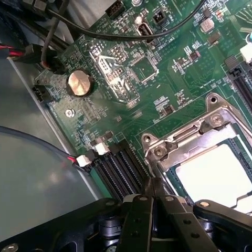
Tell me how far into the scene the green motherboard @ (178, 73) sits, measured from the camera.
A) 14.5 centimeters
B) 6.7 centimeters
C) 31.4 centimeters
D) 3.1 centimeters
A
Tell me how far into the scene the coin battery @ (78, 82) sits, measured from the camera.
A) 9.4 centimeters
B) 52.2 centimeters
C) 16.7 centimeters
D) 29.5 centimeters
C
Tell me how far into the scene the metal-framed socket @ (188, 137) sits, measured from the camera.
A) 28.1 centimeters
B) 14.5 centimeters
B
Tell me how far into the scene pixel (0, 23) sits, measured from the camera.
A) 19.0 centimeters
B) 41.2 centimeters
A
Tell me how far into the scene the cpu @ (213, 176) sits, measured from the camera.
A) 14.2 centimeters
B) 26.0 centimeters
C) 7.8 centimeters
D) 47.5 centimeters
A
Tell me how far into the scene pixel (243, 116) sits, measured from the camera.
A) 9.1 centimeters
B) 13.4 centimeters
B
